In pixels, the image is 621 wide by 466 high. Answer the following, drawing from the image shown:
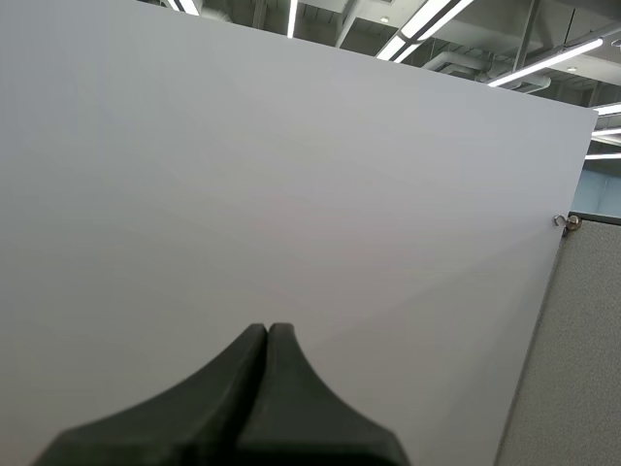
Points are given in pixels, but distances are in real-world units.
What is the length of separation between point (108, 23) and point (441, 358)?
0.62 meters

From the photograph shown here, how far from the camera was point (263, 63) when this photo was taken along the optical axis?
1.490ft

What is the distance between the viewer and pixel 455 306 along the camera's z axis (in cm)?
54.5

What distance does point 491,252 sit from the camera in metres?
0.54

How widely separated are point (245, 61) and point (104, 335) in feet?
1.32

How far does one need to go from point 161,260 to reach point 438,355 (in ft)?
1.36

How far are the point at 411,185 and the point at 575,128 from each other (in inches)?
9.91

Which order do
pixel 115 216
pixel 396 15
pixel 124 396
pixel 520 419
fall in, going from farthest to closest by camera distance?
pixel 396 15 > pixel 520 419 > pixel 124 396 > pixel 115 216

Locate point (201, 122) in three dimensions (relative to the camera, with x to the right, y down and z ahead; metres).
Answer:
(-0.137, -0.140, 0.461)

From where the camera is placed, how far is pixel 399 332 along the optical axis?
1.777 feet

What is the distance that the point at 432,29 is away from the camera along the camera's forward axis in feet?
7.95

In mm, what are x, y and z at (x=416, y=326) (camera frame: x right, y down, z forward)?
(150, 130, 543)

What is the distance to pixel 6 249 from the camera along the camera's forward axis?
0.47 meters

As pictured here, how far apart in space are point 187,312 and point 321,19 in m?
4.13

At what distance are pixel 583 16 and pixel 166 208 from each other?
12.835 ft

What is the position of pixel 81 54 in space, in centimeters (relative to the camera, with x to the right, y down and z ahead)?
(-27.1, -21.4, 43.7)

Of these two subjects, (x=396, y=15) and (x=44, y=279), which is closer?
(x=44, y=279)

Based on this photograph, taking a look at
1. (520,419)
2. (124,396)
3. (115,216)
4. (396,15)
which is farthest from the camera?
(396,15)

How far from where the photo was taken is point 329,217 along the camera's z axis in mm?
501

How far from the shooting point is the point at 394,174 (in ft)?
1.64

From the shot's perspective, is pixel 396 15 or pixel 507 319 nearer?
pixel 507 319

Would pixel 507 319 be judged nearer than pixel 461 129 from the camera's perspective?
No

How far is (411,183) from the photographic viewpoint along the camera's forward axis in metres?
0.51
